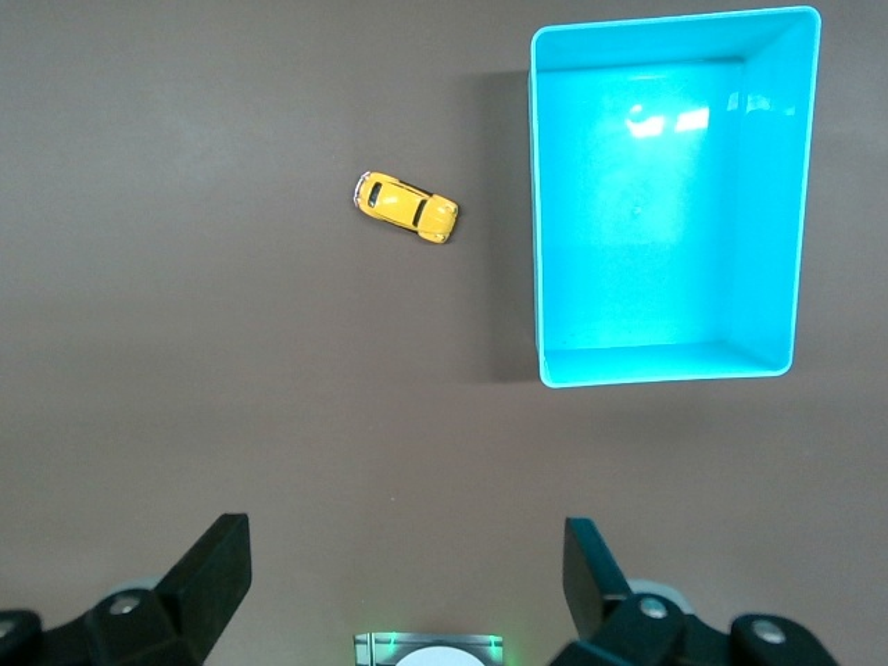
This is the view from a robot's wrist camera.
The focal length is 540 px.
[request] fingertips to the yellow beetle car under 30 inches? (Y/N)
[reply] Y
